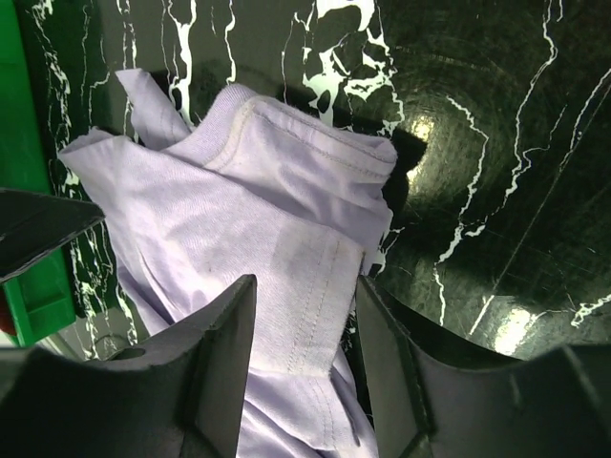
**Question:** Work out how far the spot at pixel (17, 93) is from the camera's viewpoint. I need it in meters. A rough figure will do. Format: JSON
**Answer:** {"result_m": 0.33}

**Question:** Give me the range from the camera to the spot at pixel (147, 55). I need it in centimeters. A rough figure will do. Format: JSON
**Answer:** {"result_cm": 23}

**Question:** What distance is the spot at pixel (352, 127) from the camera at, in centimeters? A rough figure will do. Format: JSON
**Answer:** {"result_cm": 16}

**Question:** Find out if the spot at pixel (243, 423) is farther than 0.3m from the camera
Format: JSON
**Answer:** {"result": false}

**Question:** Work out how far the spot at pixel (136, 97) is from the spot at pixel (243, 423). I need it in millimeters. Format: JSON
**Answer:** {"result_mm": 216}

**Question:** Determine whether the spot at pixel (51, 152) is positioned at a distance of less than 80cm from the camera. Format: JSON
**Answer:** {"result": true}

